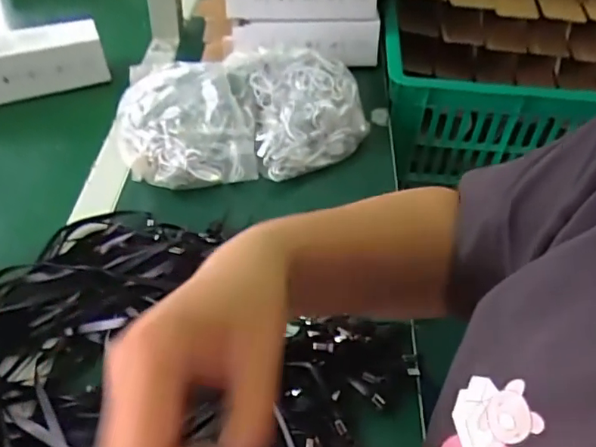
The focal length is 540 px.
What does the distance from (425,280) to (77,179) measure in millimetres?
427

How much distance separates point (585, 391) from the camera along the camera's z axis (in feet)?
0.657

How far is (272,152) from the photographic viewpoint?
0.578 meters

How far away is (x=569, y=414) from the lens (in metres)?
0.199

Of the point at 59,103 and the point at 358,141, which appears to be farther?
the point at 59,103

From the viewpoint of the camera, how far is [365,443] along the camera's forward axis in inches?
15.69

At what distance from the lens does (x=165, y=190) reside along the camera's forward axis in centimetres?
56.2

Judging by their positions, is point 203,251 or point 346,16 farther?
point 346,16

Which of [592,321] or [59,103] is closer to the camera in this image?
[592,321]

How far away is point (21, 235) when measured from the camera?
532mm

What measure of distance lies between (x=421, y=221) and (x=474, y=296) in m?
0.065

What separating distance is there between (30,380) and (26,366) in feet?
0.042

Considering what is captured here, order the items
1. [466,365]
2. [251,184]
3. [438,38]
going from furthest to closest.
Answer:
[438,38], [251,184], [466,365]

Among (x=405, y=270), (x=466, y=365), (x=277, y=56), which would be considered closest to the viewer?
(x=466, y=365)

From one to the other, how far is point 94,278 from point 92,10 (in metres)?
0.720

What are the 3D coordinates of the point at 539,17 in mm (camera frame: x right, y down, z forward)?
(325, -279, 745)

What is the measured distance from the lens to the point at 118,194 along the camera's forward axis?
552 millimetres

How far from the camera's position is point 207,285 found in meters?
0.241

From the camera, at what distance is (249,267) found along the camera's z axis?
26.3 cm

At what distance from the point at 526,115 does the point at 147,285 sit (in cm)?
48.5

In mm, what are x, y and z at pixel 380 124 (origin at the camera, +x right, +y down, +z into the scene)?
(105, -126, 692)

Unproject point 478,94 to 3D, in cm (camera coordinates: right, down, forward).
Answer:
(21.0, -15.0, 64.0)

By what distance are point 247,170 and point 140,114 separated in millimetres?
134
